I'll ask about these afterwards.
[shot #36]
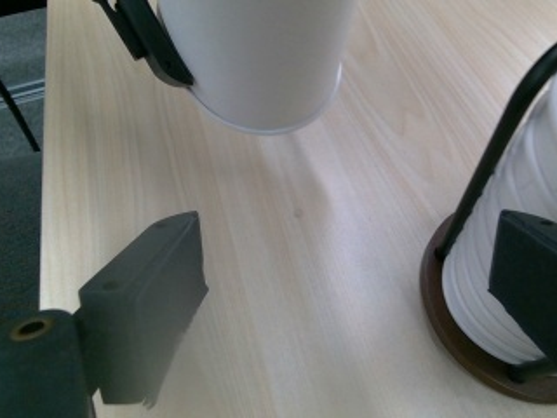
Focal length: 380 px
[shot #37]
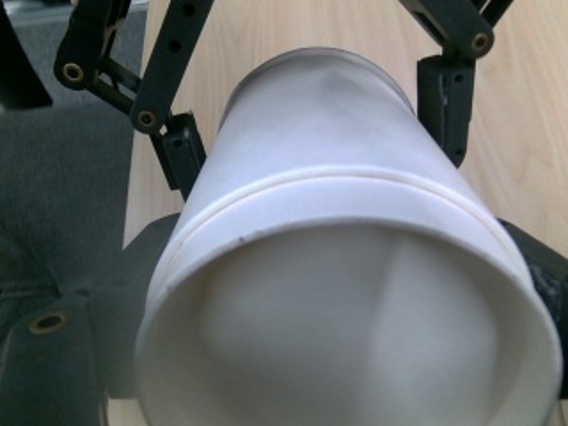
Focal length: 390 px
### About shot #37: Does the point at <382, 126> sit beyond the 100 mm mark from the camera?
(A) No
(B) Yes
A

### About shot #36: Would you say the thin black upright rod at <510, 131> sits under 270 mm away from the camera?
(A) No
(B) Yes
B

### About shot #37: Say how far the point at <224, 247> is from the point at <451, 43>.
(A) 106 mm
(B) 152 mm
A

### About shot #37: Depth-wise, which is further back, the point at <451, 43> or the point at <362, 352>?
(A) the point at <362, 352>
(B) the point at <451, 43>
B

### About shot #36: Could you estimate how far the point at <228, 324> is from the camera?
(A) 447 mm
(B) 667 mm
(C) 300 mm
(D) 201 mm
D

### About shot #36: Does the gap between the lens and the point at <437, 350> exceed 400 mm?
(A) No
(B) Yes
A

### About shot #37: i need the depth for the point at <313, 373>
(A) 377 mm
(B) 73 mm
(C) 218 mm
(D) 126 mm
B

